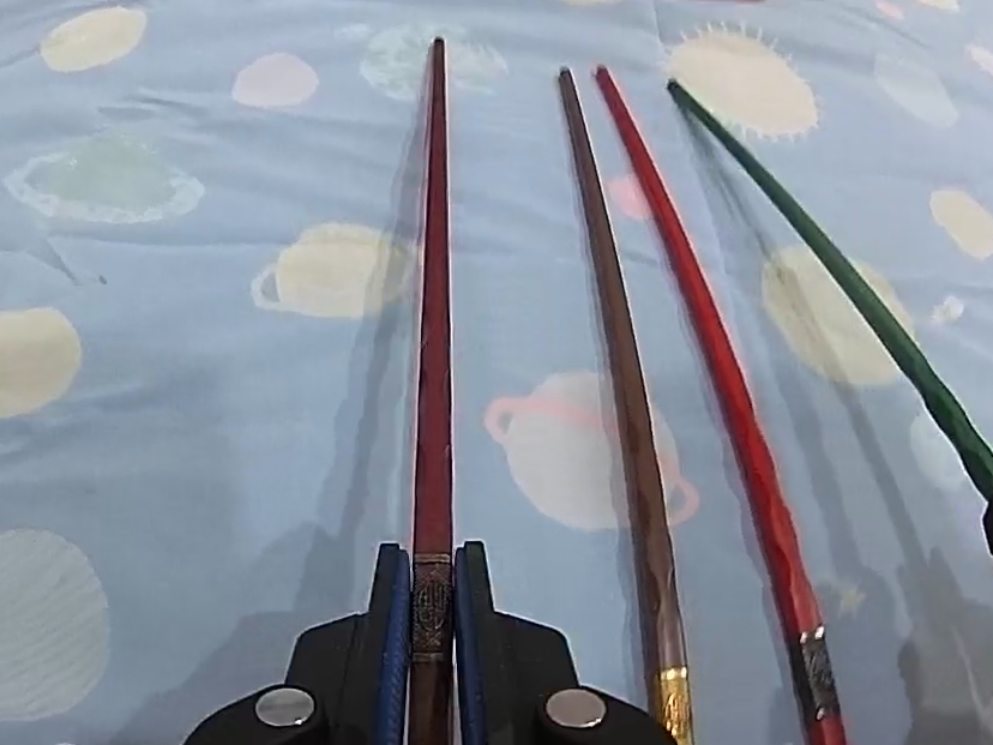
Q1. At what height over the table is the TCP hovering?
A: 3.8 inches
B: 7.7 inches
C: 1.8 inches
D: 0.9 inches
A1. D

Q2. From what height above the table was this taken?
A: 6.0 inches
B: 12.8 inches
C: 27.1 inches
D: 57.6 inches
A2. A

